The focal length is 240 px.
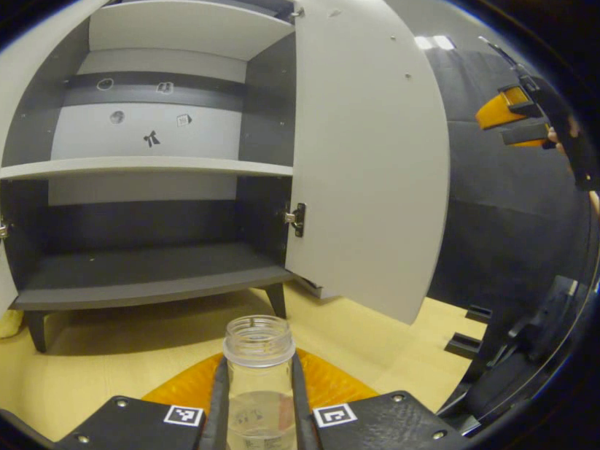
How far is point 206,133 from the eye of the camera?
54.8 centimetres

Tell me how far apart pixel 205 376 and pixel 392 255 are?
0.860 feet

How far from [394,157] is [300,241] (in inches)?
9.17

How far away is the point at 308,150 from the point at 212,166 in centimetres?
17.8

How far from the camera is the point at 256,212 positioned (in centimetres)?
53.2

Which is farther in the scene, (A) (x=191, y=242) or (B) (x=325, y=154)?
(A) (x=191, y=242)

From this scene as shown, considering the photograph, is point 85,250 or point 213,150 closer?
point 85,250

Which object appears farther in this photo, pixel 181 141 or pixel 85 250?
pixel 181 141

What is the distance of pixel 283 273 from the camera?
1.431 feet

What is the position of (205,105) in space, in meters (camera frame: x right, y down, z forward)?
(-0.241, -0.380, 0.524)

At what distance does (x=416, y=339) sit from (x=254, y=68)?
36.97 inches

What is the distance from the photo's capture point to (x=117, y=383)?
201 mm

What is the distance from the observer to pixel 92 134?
351 mm

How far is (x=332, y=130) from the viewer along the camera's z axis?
13.77 inches

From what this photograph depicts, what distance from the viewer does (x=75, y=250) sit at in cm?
35.2

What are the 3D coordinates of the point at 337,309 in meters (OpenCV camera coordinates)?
(0.109, 0.257, 0.593)

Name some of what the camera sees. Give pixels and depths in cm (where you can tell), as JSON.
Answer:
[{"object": "open cabinet", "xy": [141, 166], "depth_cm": 23.8}, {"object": "clear bottle", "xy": [258, 378]}, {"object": "desk", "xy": [119, 348], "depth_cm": 28.2}]

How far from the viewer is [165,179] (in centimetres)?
48.8
